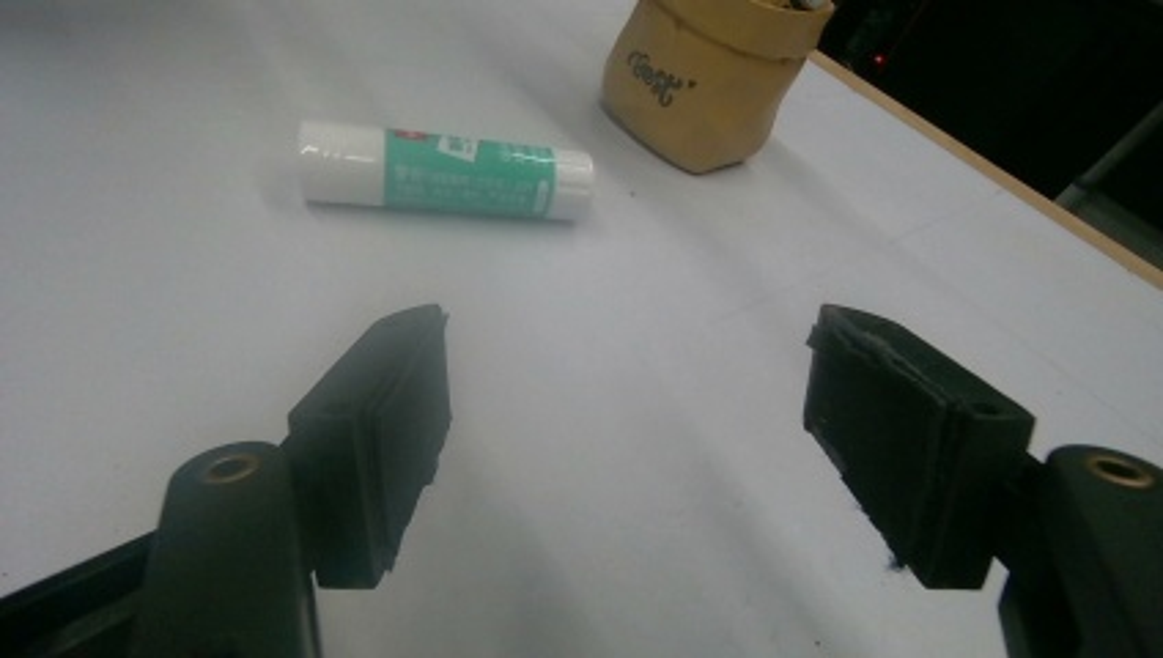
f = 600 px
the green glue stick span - 9.4 cm
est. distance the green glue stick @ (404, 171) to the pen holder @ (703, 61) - 13.3 cm
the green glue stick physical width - 2.4 cm
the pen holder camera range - 24.3 cm
